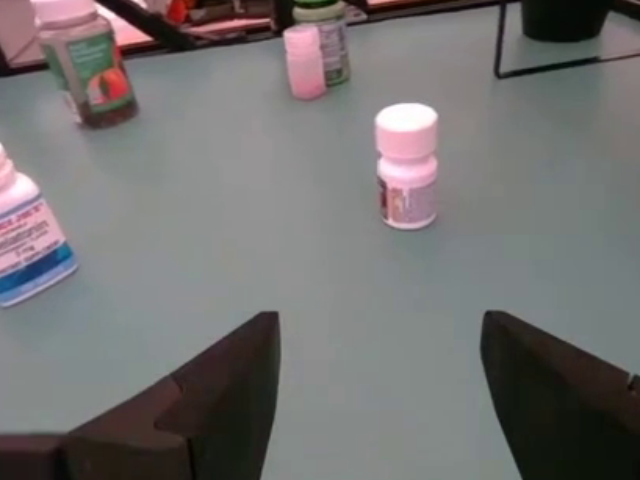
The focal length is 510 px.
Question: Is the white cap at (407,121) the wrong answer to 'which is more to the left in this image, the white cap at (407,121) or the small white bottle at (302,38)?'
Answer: Yes.

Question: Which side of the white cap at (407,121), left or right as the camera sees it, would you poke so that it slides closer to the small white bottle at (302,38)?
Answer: Right.

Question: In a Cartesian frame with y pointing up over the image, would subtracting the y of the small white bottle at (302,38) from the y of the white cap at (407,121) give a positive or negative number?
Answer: Negative.

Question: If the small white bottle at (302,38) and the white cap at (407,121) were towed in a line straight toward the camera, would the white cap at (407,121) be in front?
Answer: Yes.

